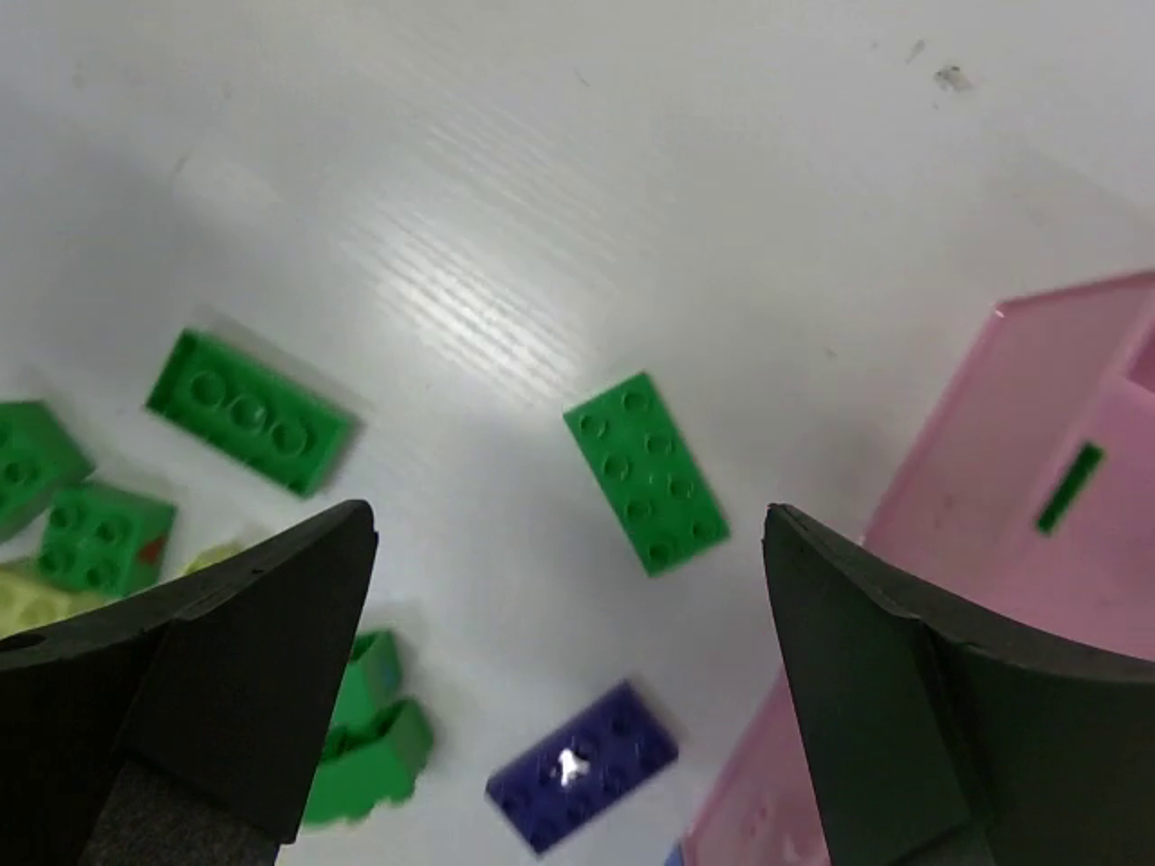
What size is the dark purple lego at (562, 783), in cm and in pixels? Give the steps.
Actual size ≈ 6.3 cm
Edges: (511, 820), (653, 718)
Size in pixels = √((653 - 511)² + (820 - 718)²) = 175 px
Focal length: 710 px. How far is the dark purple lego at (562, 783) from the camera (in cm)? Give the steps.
Depth = focal length · actual size / size in pixels = 710 · 6.3 / 175 = 25.6 cm
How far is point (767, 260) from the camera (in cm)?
24.0
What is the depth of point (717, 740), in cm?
25.4
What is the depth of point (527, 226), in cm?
24.1
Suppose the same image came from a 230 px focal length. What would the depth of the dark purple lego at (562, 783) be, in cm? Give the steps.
Depth = focal length · actual size / size in pixels = 230 · 6.3 / 175 = 8.3 cm
